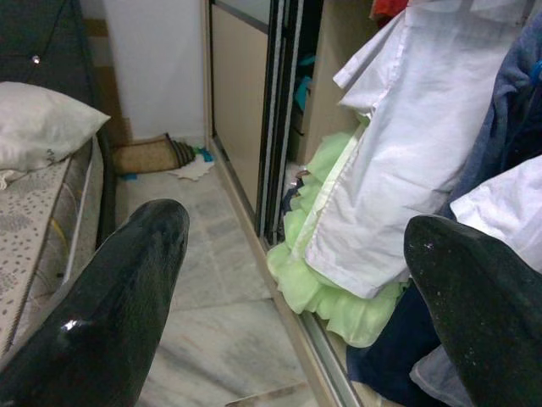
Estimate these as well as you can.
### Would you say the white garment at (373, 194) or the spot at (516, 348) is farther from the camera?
The white garment at (373, 194)

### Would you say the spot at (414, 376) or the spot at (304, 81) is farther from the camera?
The spot at (304, 81)

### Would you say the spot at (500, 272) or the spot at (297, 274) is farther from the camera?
The spot at (297, 274)

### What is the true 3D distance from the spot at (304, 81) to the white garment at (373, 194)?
53 centimeters

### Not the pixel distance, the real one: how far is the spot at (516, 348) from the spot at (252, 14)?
110 centimeters

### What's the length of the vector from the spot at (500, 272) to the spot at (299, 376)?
93 centimeters

